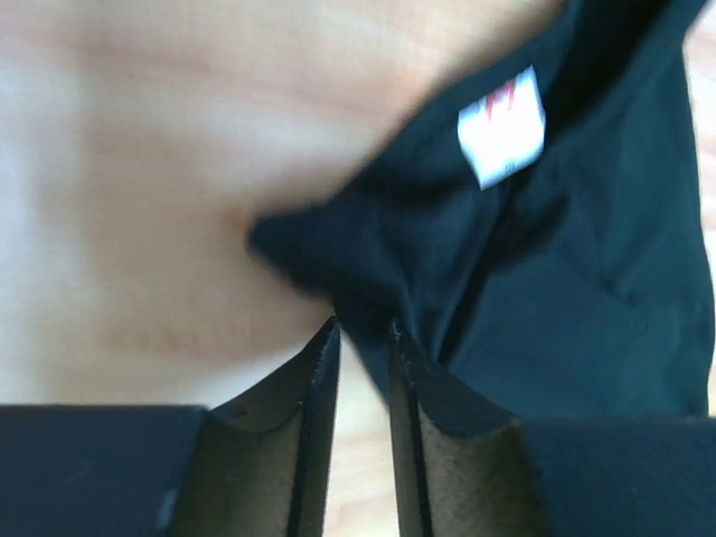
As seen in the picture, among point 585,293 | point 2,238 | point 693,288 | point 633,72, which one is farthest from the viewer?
point 693,288

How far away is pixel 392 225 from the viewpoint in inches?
5.63

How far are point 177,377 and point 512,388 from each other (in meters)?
0.154

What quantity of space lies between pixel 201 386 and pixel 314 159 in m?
0.077

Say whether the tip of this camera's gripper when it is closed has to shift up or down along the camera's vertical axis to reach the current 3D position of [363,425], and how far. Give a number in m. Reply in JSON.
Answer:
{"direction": "down", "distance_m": 0.041}

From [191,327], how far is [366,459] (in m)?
0.099

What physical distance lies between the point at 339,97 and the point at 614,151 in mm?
132

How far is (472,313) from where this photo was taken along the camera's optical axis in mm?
176

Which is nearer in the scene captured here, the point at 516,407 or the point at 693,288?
the point at 516,407

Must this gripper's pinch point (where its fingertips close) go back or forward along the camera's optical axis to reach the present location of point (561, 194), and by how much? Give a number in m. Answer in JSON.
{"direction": "forward", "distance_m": 0.033}

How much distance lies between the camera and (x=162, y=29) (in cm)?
9.8

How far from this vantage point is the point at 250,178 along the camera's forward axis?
0.120 meters

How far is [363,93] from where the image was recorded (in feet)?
0.420

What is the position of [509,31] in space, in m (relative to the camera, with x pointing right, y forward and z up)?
(0.049, 0.146, 0.081)

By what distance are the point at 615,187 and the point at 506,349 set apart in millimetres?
89

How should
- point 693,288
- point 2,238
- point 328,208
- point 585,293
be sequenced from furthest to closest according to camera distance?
point 693,288 > point 585,293 > point 328,208 > point 2,238

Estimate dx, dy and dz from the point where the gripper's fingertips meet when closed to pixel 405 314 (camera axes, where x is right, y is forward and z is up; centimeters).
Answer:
(1.5, 0.5, 0.5)

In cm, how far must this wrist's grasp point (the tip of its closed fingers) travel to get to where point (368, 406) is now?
4.1

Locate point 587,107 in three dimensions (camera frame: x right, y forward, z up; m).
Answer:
(0.088, 0.172, 0.065)

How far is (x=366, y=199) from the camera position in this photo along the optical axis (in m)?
0.140

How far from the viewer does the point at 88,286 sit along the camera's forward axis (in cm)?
10.9

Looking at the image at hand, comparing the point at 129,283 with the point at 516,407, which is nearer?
the point at 129,283

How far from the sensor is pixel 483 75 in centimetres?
14.6

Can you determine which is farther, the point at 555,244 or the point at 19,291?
the point at 555,244

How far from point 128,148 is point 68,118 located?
13mm

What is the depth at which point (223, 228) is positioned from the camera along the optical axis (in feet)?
0.397

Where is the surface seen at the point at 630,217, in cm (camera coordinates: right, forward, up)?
(13.2, 21.6, 2.7)
